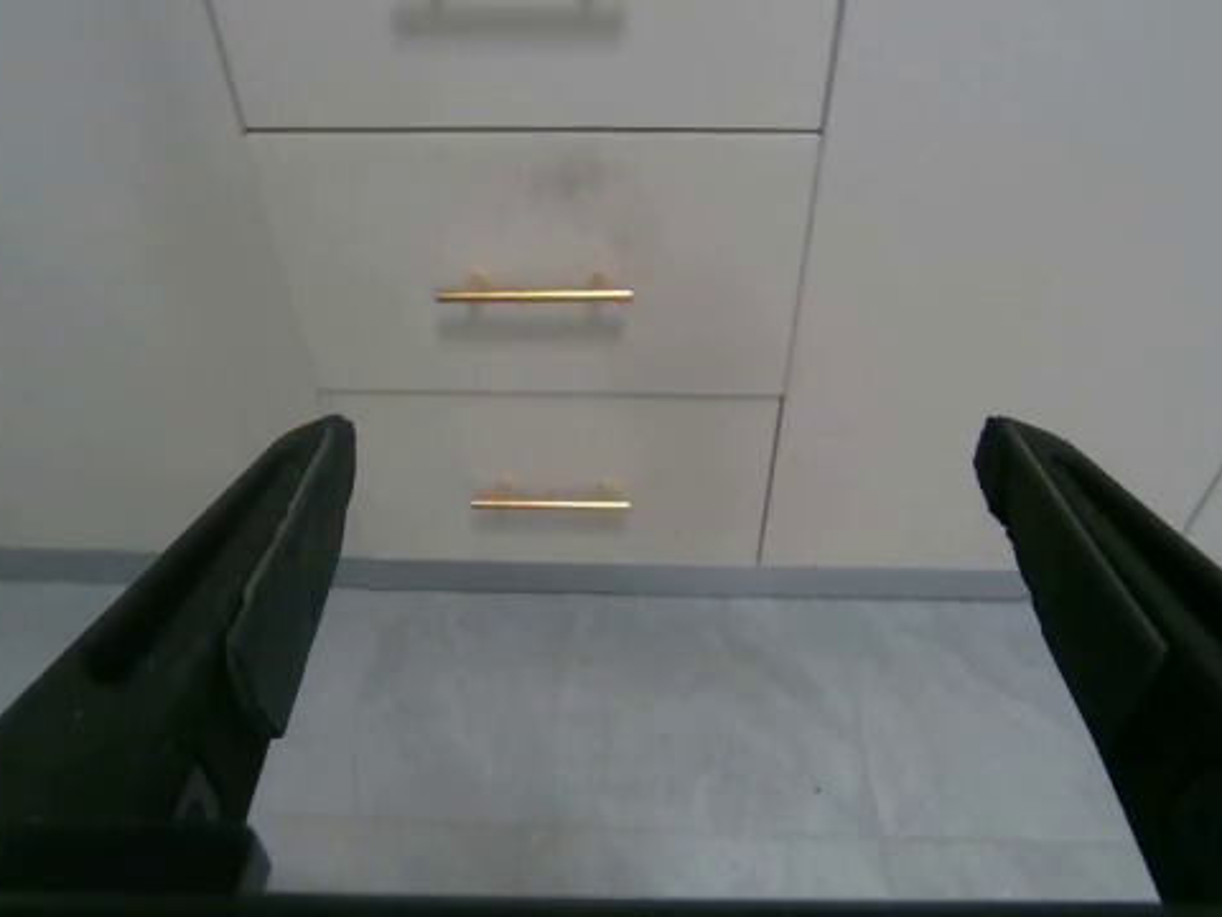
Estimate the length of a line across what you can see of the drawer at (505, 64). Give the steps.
Real span ≈ 40.8 cm
Opposite edges: (230, 64), (826, 64)
Span in the image = 826 − 230 = 596 px
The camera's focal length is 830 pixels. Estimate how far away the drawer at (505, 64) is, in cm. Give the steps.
Distance = focal length × real span / span in the image = 830 × 40.8 / 596 = 56.8 cm
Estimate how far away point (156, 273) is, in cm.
67.6
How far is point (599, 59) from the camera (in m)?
0.570
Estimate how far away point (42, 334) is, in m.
0.726
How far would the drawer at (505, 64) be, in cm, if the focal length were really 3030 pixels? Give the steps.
Distance = focal length × real span / span in the image = 3030 × 40.8 / 596 = 207.4 cm
